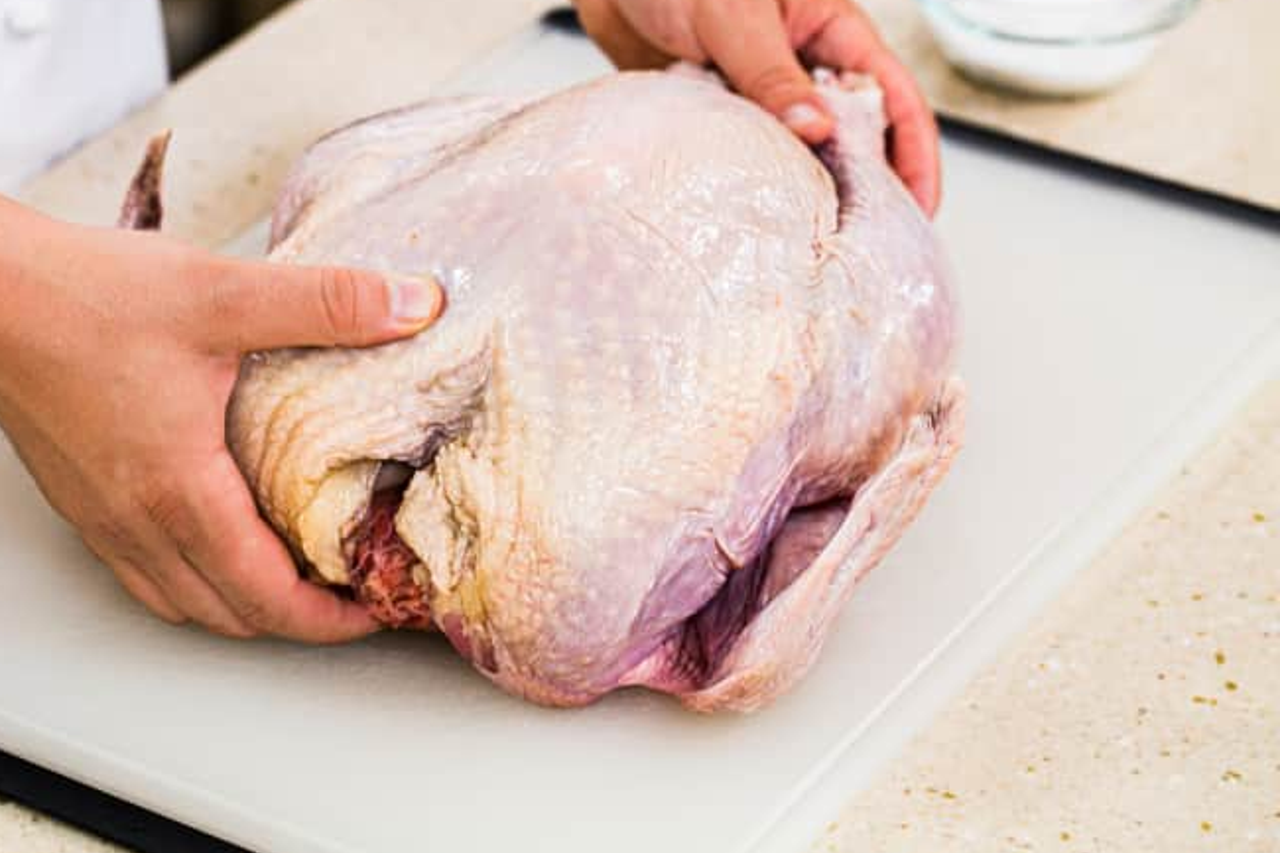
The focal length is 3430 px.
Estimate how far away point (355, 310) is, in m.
1.07
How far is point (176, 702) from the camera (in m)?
1.10
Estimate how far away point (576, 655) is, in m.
1.07
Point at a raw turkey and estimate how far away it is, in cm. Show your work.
Position in the image: (613, 381)
Edge pixels: (235, 398), (950, 369)
Size in the image = √((950 - 235)² + (398 - 369)²) = 716 px
Actual size ≈ 22.8 cm
Distance from the camera = focal length × actual size / size in the image = 3430 × 22.8 / 716 = 109.2 cm
